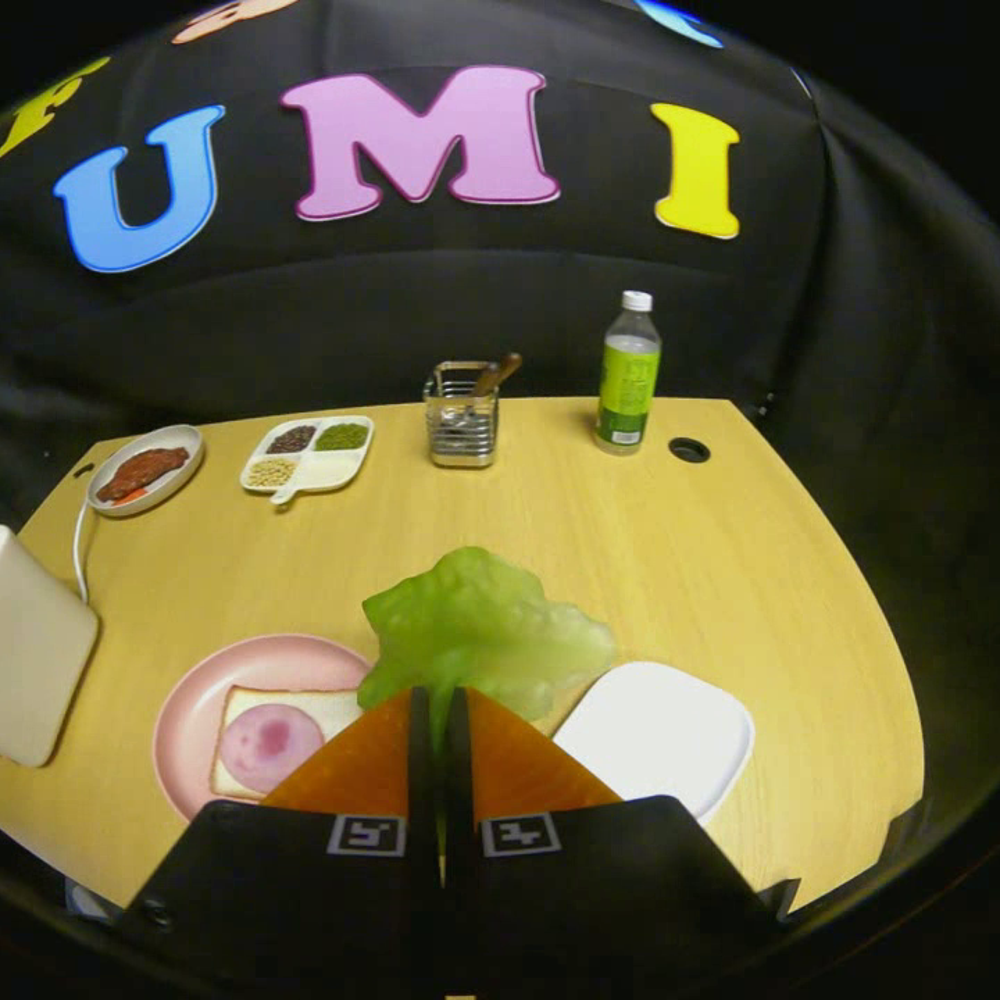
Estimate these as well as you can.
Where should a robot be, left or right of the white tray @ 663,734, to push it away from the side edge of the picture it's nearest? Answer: right
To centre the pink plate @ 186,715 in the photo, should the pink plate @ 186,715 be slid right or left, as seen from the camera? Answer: right
